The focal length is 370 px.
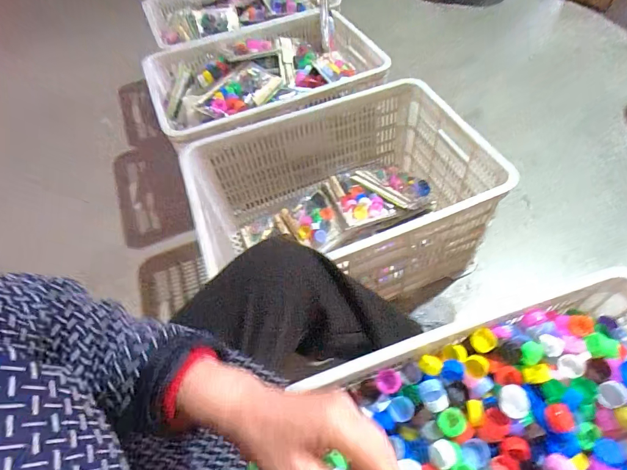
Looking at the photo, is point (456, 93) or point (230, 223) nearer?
point (230, 223)

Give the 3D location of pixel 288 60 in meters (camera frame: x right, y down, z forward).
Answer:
(-0.064, -0.471, 0.989)

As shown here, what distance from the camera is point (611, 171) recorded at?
102.0 centimetres

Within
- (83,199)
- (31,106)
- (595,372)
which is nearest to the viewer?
(595,372)

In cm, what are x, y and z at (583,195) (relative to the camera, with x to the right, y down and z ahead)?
(77.8, -11.6, 99.6)

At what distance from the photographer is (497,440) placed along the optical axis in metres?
0.460

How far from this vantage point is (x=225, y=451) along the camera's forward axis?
40.1 centimetres

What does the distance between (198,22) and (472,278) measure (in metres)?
1.085

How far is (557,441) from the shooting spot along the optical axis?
0.449 m

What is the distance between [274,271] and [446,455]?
0.333 metres

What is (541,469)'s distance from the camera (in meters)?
0.438

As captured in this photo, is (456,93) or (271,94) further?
(456,93)

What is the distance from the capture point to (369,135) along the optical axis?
972 mm

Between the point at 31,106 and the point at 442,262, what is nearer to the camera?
the point at 442,262

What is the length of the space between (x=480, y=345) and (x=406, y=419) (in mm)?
151

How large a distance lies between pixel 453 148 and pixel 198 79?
678 millimetres

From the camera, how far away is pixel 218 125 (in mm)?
867

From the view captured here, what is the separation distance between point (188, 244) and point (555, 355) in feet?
2.817

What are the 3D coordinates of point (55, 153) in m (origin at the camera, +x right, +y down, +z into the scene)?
(-0.909, -0.289, 1.365)

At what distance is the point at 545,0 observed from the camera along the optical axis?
1606 millimetres

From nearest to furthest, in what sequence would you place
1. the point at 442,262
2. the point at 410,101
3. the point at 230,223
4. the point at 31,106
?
the point at 442,262 → the point at 410,101 → the point at 230,223 → the point at 31,106

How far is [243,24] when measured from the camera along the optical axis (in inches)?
45.59

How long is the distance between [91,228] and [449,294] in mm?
1021
